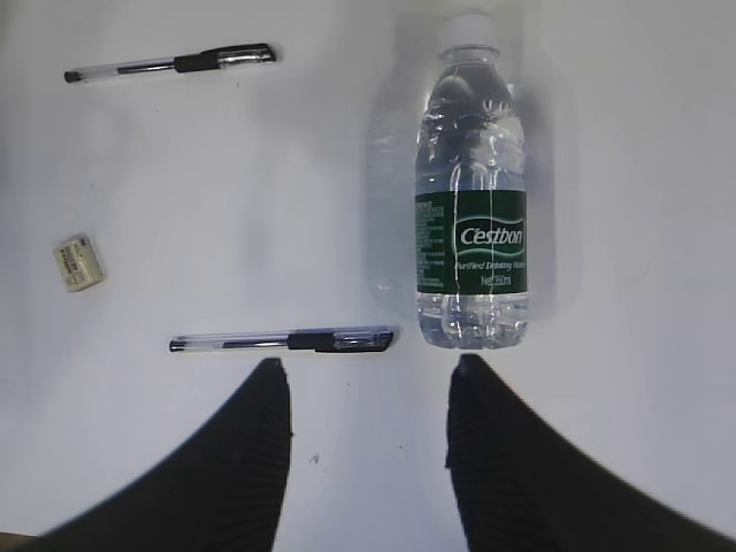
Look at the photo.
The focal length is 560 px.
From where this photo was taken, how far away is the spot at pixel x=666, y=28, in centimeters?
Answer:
31.5 centimeters
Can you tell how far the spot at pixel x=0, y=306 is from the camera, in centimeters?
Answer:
41.3 centimeters
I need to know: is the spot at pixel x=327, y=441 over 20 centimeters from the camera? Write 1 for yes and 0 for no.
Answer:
1
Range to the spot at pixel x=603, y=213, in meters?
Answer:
0.326 meters
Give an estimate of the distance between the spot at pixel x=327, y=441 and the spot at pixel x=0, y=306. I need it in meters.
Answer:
0.259 meters
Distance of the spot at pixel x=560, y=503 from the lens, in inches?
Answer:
2.7 inches
